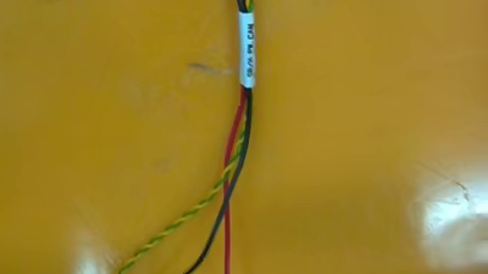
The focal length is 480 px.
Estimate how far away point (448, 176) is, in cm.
17.5
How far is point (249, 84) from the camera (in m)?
0.159
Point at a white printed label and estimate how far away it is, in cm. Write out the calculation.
Pixel: (247, 22)
Endpoints: (246, 13), (248, 86)
Size in the image = √((248 − 246)² + (86 − 13)²) = 73 px
Real size ≈ 2.4 cm
Depth = focal length × real size / size in the image = 480 × 2.4 / 73 = 15.8 cm
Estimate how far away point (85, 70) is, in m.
0.159
